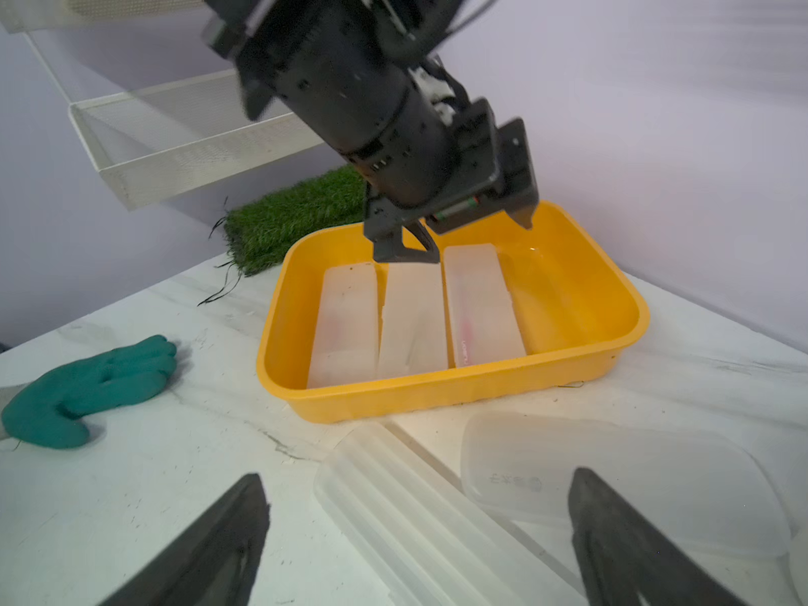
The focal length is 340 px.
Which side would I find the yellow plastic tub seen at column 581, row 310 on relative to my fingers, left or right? Right
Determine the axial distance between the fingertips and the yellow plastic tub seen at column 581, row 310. 27.7 cm
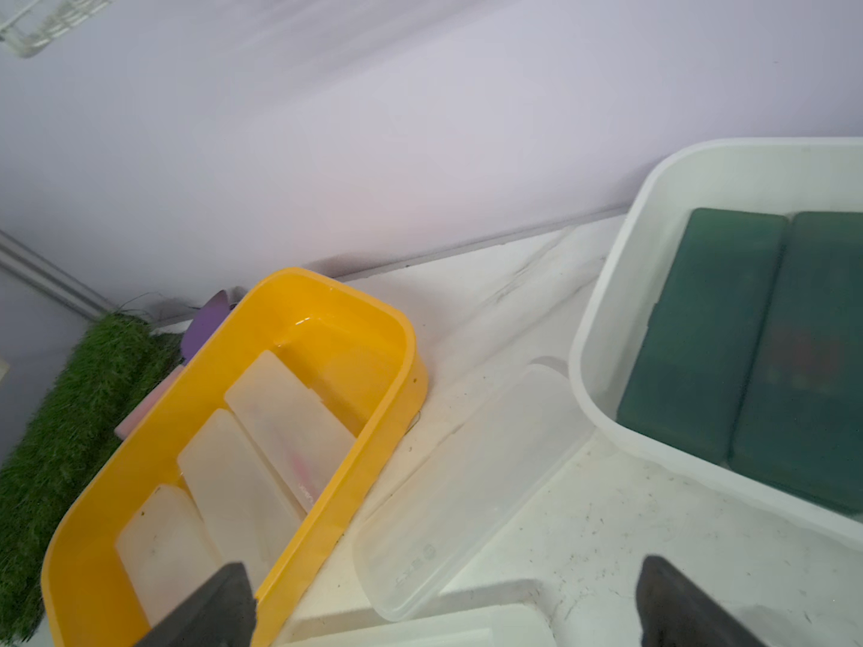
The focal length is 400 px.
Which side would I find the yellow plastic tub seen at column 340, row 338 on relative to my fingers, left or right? Left
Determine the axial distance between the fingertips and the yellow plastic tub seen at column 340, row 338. 35.8 cm
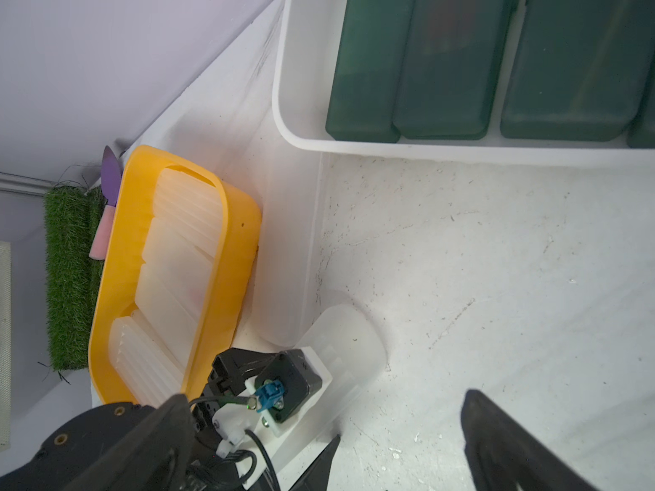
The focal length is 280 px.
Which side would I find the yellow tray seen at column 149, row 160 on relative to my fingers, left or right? Left
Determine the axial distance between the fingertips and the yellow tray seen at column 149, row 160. 35.4 cm
